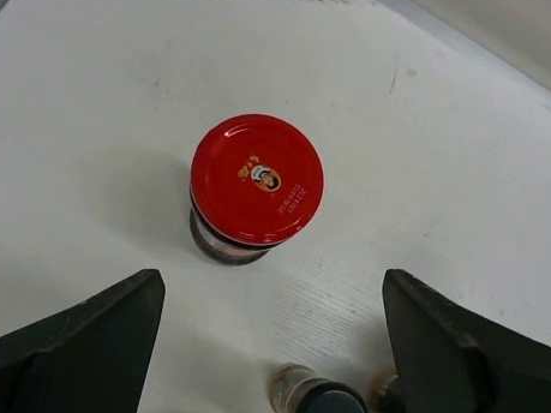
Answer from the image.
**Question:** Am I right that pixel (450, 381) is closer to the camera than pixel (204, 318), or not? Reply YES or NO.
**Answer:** YES

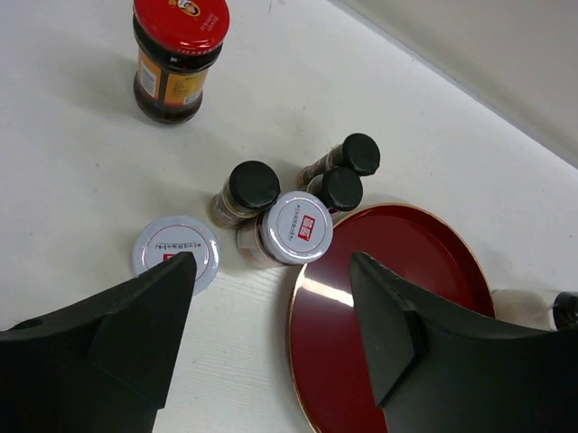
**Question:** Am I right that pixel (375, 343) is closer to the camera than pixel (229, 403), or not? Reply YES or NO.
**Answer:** YES

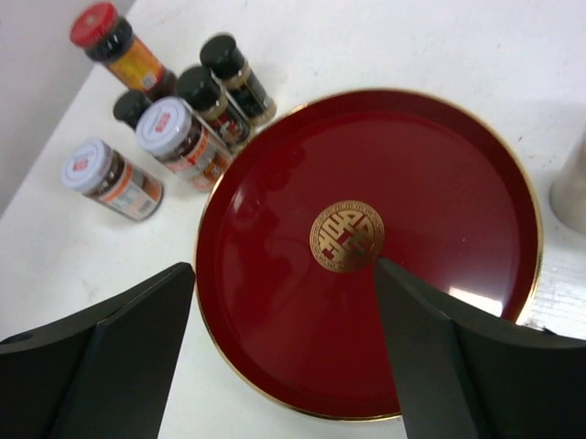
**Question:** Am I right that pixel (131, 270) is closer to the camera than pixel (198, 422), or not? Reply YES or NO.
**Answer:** NO

